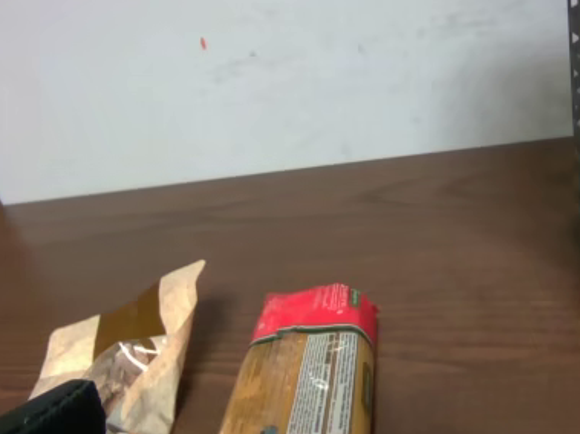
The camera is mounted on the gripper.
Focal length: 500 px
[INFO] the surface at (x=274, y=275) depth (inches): 17.6
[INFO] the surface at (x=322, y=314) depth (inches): 13.1
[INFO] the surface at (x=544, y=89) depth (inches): 21.7
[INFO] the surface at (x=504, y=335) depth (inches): 12.7
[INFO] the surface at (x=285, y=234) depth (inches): 20.0
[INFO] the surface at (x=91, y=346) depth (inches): 15.3
